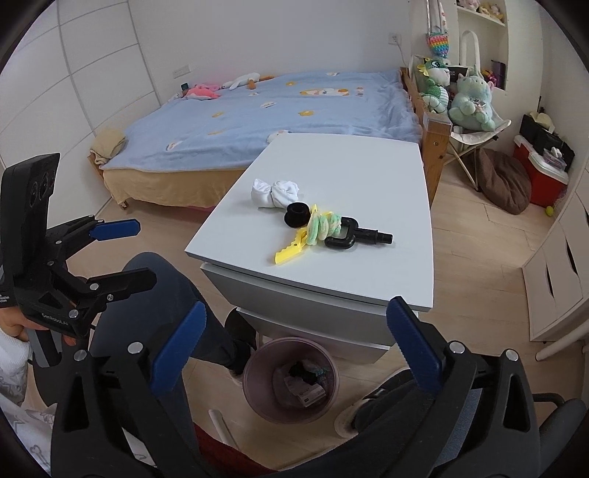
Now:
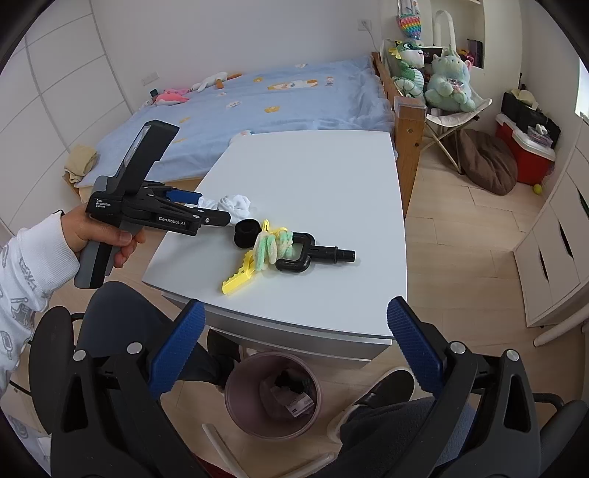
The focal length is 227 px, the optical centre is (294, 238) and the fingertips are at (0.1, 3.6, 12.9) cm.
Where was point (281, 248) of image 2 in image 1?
[332, 226]
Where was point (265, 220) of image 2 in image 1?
[314, 204]
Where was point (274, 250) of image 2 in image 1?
[326, 228]
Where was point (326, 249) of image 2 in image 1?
[368, 231]
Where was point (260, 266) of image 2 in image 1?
[312, 240]
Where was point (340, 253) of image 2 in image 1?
[380, 236]
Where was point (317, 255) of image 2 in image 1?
[360, 236]
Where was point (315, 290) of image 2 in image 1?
[358, 265]
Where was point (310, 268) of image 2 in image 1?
[353, 247]
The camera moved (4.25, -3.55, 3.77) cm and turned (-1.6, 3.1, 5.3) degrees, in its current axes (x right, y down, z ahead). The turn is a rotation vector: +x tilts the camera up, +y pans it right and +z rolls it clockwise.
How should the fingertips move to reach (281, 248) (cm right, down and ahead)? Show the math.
Match in image 1: (332, 226)
Lens distortion: small
Without the rotation = (332, 226) rotated by (1.6, -3.1, -5.3) degrees = (318, 217)
Parallax in x = 318 - 281 = 37 px
Pixels from centre = 318 - 294 = 24 px
Depth = (focal length × move right - pixels from centre × move ahead) / parallax = (227 × 4.25 - 24 × 3.77) / 37 = (964.75 - 90.48) / 37 = 874.27 / 37 = 23.6 cm
Right of the camera = (x - centre x) × depth / focal length = (281 - 294) × 23.6 / 227 = -1.4 cm
Down from the camera = (y - centre y) × depth / focal length = (248 - 238) × 23.6 / 227 = 1.0 cm
From the fingertips = (right, down, depth) - fingertips = (-1.4, 1.0, 23.6) - (0.1, 3.6, 12.9) = (-1.5, -2.6, 10.7) cm
Is that point where the fingertips would close? no
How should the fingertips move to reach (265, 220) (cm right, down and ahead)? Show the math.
Match in image 1: (314, 204)
Lens distortion: small
Without the rotation = (314, 204) rotated by (1.6, -3.1, -5.3) degrees = (298, 196)
Parallax in x = 298 - 265 = 33 px
Pixels from centre = 298 - 294 = 4 px
Depth = (focal length × move right - pixels from centre × move ahead) / parallax = (227 × 4.25 - 4 × 3.77) / 33 = (964.75 - 15.08) / 33 = 949.67 / 33 = 28.8 cm
Right of the camera = (x - centre x) × depth / focal length = (265 - 294) × 28.8 / 227 = -3.7 cm
Down from the camera = (y - centre y) × depth / focal length = (220 - 238) × 28.8 / 227 = -2.3 cm
From the fingertips = (right, down, depth) - fingertips = (-3.7, -2.3, 28.8) - (0.1, 3.6, 12.9) = (-3.8, -5.9, 15.9) cm
Is that point where the fingertips would close? no
